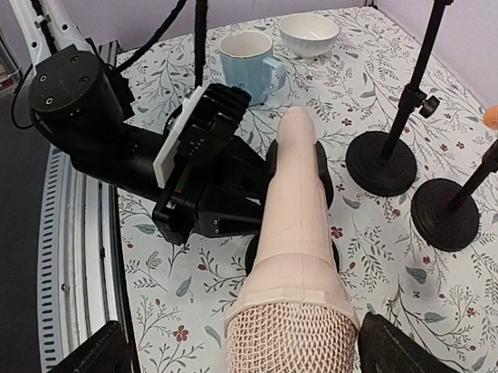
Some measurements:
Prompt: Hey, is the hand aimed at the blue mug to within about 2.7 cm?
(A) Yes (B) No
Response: (B)

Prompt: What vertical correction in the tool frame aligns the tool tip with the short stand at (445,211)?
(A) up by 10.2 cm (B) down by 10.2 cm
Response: (B)

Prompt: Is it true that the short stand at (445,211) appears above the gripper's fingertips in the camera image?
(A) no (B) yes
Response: (B)

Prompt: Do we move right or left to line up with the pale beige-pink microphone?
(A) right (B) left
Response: (A)

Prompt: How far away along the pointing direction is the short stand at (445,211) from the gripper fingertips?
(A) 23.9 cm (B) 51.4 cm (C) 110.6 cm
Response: (A)

